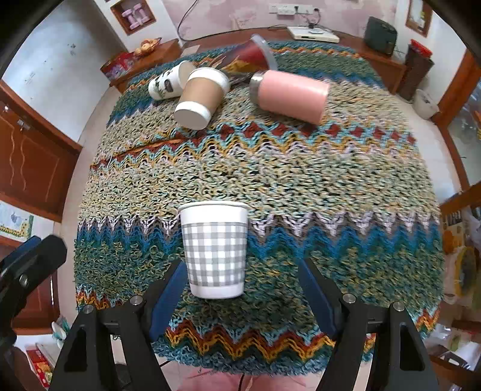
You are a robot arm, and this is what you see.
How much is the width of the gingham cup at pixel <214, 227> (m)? Close to 0.057 m.
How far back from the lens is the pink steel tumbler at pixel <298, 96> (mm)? About 193 mm.
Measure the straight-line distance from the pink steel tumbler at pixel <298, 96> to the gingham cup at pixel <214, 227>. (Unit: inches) 7.4 in or so.
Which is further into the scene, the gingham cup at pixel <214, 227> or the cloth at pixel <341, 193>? The cloth, it's more distant.
